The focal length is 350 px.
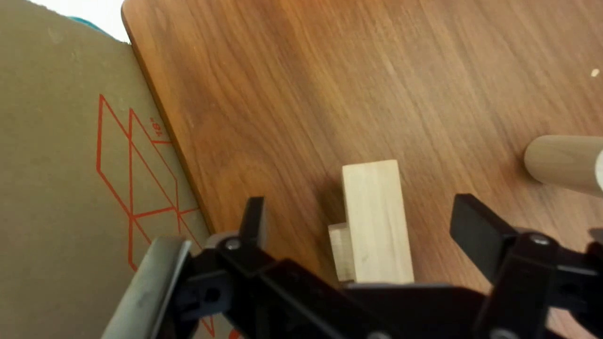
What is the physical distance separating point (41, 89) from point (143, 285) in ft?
0.419

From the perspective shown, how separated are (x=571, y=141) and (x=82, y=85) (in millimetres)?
269

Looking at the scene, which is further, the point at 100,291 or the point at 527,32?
the point at 527,32

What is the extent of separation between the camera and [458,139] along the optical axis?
0.225 metres

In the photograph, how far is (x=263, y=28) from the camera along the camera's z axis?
0.239 m

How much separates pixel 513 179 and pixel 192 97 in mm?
218

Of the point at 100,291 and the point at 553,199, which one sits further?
the point at 553,199

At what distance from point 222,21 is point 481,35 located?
175 mm

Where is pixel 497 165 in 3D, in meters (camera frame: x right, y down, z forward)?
(0.126, -0.002, 0.222)

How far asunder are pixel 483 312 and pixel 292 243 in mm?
159

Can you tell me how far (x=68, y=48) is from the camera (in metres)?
0.194

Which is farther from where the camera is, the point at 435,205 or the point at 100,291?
the point at 435,205

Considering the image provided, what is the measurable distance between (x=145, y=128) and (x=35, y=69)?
0.070 m

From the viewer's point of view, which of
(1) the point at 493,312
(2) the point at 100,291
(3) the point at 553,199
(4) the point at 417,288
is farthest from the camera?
(3) the point at 553,199

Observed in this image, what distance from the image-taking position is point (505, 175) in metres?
0.221

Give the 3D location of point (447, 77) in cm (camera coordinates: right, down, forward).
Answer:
(9.7, -6.1, 22.8)

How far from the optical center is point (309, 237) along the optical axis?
22.7 cm

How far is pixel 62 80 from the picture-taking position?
0.590 ft

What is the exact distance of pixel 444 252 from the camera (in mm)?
220

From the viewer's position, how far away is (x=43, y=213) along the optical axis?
13.7cm

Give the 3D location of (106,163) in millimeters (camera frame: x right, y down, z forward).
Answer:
(-101, -3, 181)

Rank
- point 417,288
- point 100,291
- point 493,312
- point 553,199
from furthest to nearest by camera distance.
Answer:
point 553,199, point 100,291, point 417,288, point 493,312

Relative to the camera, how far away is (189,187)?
0.244 meters
